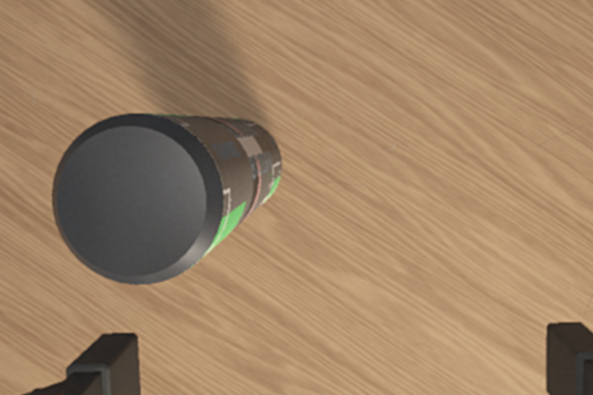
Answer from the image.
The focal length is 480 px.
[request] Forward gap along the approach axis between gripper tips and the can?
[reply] approximately 16mm
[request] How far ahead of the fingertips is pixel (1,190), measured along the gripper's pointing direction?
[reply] approximately 153mm
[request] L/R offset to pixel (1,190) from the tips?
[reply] left by 198mm
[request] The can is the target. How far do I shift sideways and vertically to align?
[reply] left by 54mm; up by 44mm
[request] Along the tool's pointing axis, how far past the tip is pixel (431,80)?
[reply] approximately 148mm
